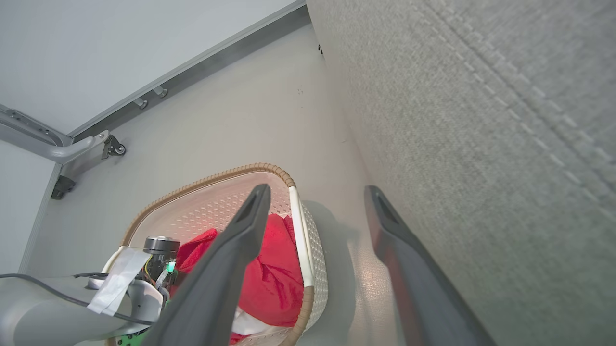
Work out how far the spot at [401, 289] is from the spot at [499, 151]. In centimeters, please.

5.8 centimeters

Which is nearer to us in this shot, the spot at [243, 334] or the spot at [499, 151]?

the spot at [499, 151]

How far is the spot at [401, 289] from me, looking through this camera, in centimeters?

6.9 centimeters

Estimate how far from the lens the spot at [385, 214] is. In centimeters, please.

9.1 centimeters

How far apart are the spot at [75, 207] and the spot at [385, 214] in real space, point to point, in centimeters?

100.7 centimeters

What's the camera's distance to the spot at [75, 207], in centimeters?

72.7 centimeters

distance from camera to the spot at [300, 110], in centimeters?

55.5 centimeters

